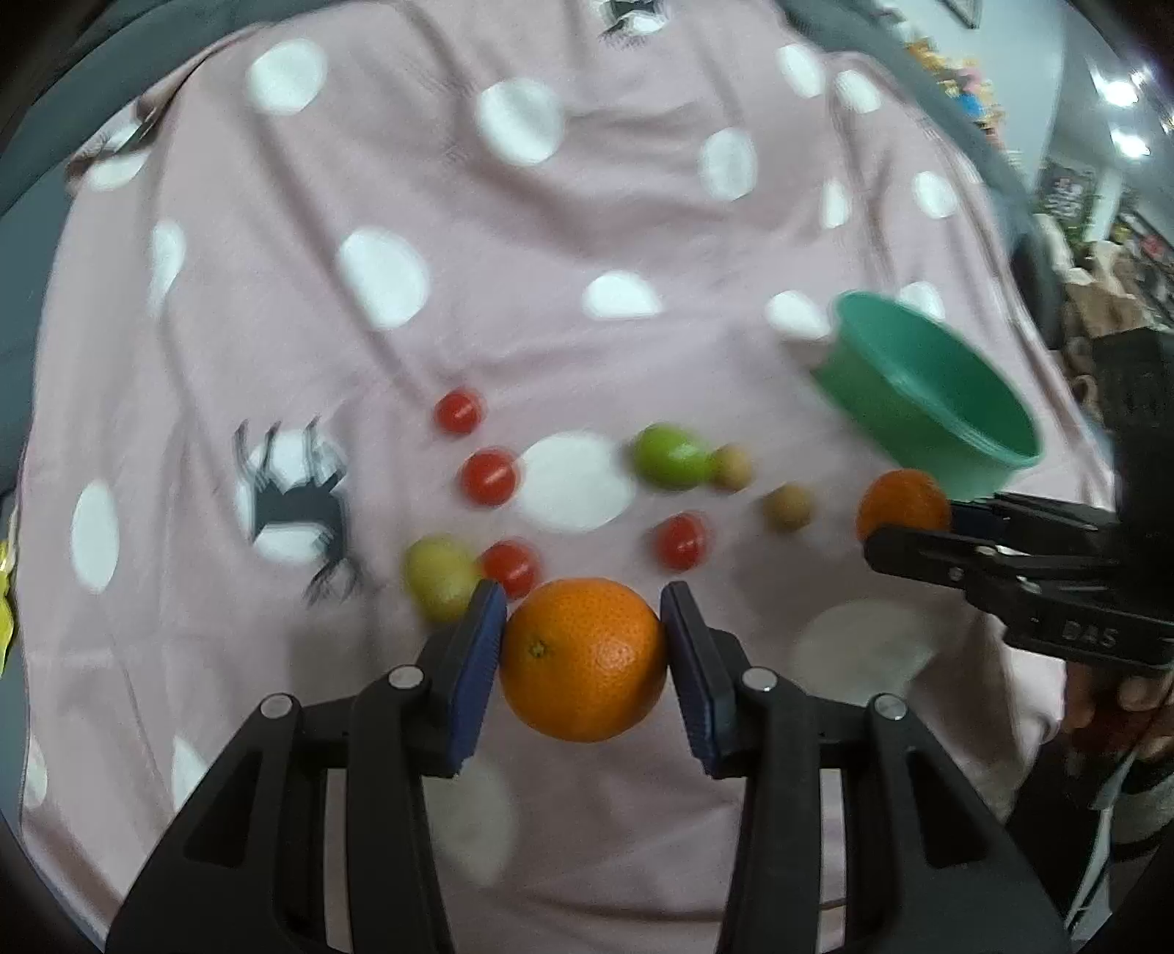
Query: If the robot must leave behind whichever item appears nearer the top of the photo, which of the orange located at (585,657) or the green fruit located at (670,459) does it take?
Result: the orange
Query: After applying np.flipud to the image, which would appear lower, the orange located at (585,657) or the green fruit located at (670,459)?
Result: the green fruit
